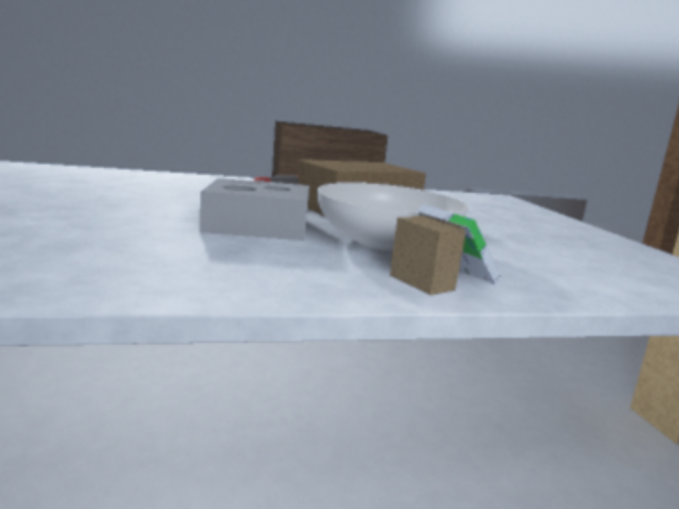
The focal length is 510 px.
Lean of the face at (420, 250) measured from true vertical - 0 deg
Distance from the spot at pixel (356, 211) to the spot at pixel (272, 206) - 14 centimeters
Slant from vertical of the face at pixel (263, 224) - 0 deg
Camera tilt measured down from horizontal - 16 deg
